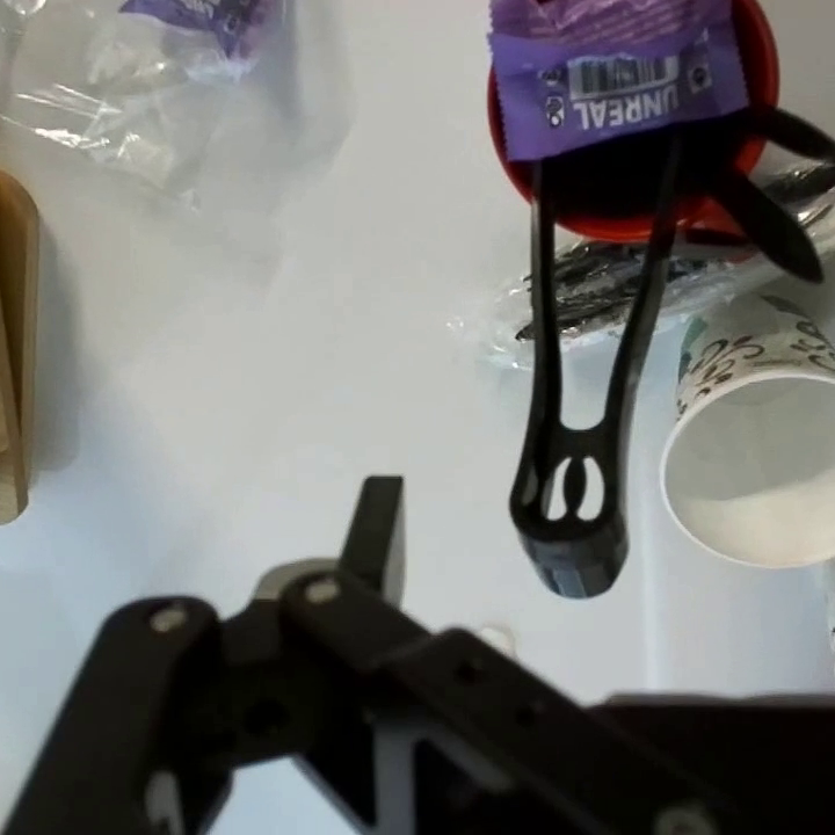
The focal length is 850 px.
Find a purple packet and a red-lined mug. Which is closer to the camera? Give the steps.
Purple packet: pixel (616, 67), depth ≈ 24.9 cm
Red-lined mug: pixel (703, 216), depth ≈ 27.6 cm
Comparison: 24.9 < 27.6
Answer: purple packet
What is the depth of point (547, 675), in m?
0.55
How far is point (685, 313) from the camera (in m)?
0.39
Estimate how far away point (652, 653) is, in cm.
52.7
